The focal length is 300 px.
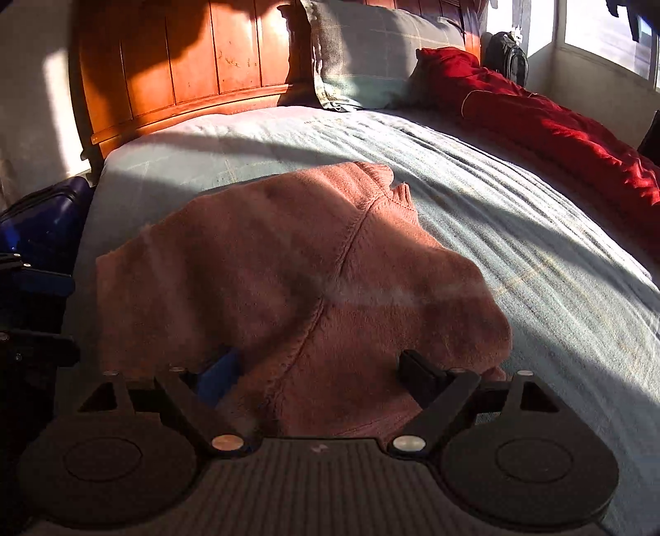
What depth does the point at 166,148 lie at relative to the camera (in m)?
0.523

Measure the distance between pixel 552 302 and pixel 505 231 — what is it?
120 millimetres

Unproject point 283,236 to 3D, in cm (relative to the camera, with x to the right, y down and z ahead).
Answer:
(-2.5, -3.3, 21.4)

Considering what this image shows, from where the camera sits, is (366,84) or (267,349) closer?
(267,349)

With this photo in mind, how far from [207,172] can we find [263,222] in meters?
0.256

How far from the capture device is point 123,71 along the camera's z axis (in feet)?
1.740

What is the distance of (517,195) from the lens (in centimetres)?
40.7

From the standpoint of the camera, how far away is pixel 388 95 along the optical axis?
0.765 meters

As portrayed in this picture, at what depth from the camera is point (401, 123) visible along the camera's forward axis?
658 mm

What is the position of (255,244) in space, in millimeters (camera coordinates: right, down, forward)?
(-44, -27, 209)

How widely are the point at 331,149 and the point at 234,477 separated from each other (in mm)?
513

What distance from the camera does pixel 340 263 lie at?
0.645 ft

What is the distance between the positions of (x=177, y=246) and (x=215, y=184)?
0.207 m

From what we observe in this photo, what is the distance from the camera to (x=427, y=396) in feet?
0.354

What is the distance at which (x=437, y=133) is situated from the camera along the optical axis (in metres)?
0.616

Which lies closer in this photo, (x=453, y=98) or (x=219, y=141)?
(x=219, y=141)

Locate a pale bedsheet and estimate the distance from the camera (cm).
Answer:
(474, 173), 45.0 cm

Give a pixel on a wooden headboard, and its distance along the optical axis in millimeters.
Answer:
(181, 69), 609 millimeters

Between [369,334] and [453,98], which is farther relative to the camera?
[453,98]
